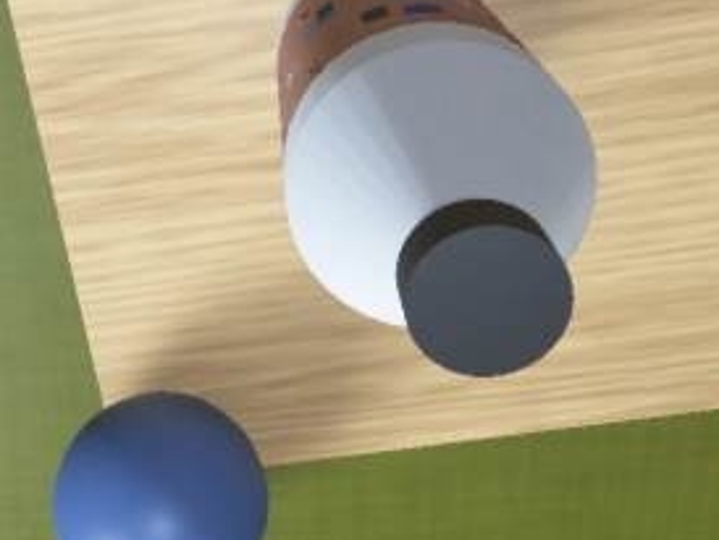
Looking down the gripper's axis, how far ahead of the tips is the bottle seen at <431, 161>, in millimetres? 109 mm.
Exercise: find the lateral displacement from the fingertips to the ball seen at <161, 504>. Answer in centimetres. 3.0 cm left.
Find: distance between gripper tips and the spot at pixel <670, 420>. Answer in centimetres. 34.0 cm.
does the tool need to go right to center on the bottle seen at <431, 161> Yep.
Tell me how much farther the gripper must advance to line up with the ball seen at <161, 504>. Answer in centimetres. 20.3 cm.
